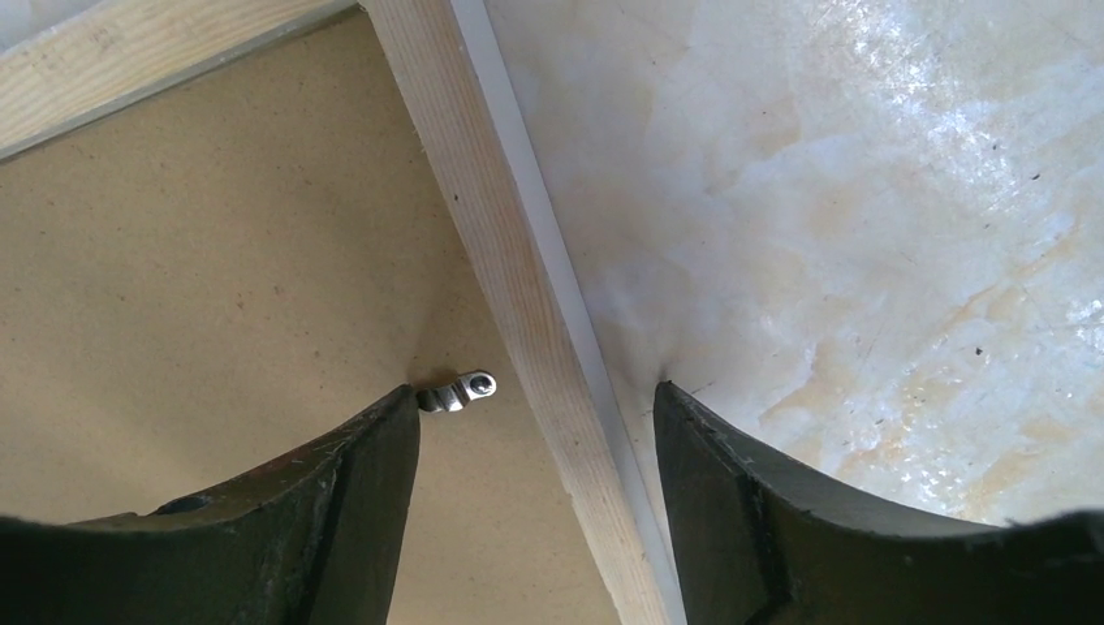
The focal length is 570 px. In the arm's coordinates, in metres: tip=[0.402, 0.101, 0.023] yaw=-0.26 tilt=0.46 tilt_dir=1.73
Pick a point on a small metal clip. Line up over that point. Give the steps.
Small metal clip: at (473, 387)
Going straight down, the gripper lands at: (537, 393)
Offset right in the image ≈ -0.017 m
Offset up in the image ≈ -0.001 m
Image right, in the arm's axes = (cos(yaw), sin(yaw)) = (cos(-0.26), sin(-0.26)) = (0.966, -0.257)
Image up, in the arm's axes = (-sin(yaw), cos(yaw)) = (0.257, 0.966)
Move = offset right × image right + offset up × image up = -0.017 × (0.966, -0.257) + (-0.001) × (0.257, 0.966) = (-0.017, 0.003) m
Goal = tip + move = (0.402, 0.101) + (-0.017, 0.003) = (0.385, 0.104) m
Length of the move = √((-0.017)² + 0.003²) = 0.017 m
Lined up before the move (within 0.02 m)? 0.017 < 0.02, so yes
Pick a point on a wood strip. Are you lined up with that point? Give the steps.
Wood strip: at (439, 42)
Going straight down, the gripper lands at: (537, 393)
Offset right in the image ≈ -0.015 m
Offset up in the image ≈ 0.083 m
Image right, in the arm's axes = (cos(yaw), sin(yaw)) = (cos(-0.26), sin(-0.26)) = (0.966, -0.257)
Image up, in the arm's axes = (-sin(yaw), cos(yaw)) = (0.257, 0.966)
Move = offset right × image right + offset up × image up = -0.015 × (0.966, -0.257) + 0.083 × (0.257, 0.966) = (0.007, 0.084) m
Goal = tip + move = (0.402, 0.101) + (0.007, 0.084) = (0.409, 0.185) m
Length of the move = √(0.007² + 0.084²) = 0.084 m
Lined up (within 0.02 m)? 0.084 ≥ 0.02, so no
